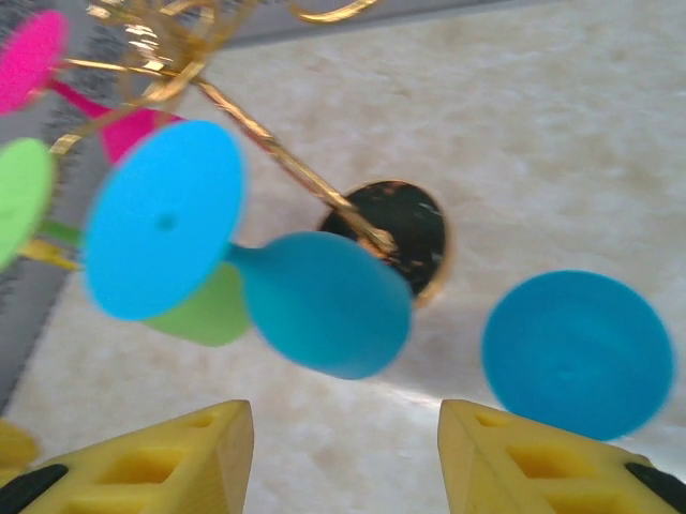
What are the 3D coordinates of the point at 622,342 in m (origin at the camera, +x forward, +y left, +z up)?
(0.213, -0.143, -0.041)

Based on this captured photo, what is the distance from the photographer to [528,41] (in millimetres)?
467

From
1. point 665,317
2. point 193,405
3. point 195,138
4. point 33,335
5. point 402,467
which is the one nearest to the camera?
point 195,138

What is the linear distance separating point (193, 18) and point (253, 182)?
372 millimetres

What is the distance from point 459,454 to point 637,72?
1.540 feet

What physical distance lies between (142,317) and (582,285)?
205 millimetres

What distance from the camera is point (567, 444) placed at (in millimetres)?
70

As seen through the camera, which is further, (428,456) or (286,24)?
(286,24)

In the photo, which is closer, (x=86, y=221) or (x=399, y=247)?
(x=399, y=247)

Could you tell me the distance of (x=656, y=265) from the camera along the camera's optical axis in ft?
1.12

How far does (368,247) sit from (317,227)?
8.9 cm

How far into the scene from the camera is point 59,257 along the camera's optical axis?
61.8cm

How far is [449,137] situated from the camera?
0.47 meters

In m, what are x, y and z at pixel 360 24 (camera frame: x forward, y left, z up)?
(0.604, -0.025, 0.343)

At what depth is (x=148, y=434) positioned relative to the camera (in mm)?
73

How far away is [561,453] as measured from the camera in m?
0.07

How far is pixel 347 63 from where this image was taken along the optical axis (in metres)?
0.58

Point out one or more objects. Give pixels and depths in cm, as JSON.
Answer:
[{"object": "round blue disc", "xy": [579, 353], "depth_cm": 22.5}]
